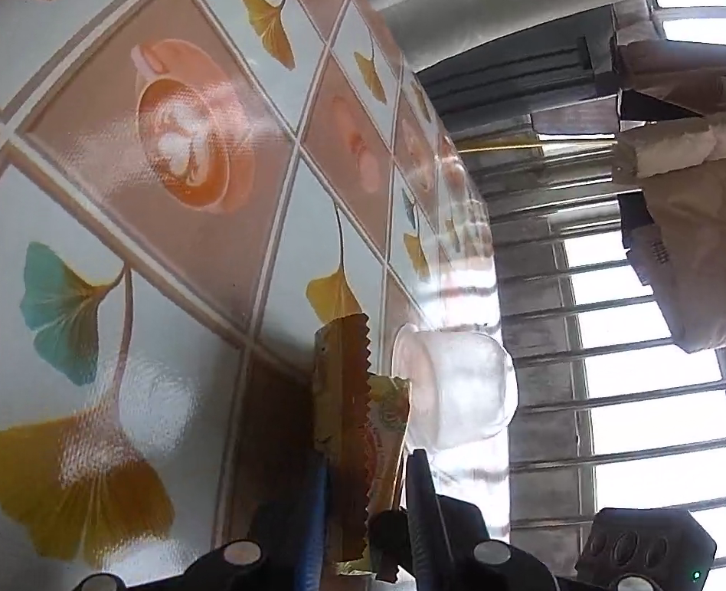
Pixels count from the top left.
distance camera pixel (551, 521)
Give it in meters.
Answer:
0.981
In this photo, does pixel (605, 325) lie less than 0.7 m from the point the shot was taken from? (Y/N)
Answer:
N
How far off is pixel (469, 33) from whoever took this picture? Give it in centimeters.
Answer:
72.3
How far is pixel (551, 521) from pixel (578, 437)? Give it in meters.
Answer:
0.260
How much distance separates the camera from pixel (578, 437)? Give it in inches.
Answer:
44.7
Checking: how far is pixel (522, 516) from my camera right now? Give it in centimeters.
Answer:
108.0
